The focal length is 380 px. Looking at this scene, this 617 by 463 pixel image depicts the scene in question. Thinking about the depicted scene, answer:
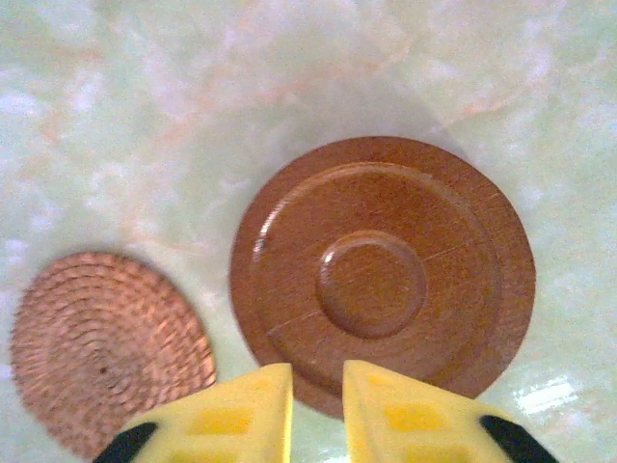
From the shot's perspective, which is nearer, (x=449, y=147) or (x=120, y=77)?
(x=449, y=147)

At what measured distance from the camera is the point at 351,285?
141mm

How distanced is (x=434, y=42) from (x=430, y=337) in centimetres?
10.4

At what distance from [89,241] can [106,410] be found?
0.266 feet

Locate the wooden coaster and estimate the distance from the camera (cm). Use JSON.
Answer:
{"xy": [375, 280], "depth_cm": 13.9}

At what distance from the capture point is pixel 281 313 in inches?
5.77

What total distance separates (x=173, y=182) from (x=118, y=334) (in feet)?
0.24

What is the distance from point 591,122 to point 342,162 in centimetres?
8.4

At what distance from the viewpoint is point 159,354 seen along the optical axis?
6.53 inches

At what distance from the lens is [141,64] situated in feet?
0.50

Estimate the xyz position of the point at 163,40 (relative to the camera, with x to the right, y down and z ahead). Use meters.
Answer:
(-0.059, -0.076, 0.149)

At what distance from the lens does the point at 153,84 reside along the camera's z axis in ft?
0.50

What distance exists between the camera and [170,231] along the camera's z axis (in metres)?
0.16

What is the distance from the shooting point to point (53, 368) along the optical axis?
179 mm

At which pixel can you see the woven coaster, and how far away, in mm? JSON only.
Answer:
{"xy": [101, 347], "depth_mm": 173}

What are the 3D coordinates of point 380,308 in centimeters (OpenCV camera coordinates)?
(2.6, 2.8, 14.0)

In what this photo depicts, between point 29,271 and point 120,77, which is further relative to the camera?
point 29,271

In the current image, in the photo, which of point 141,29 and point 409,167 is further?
point 141,29

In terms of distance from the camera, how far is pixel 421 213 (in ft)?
0.43
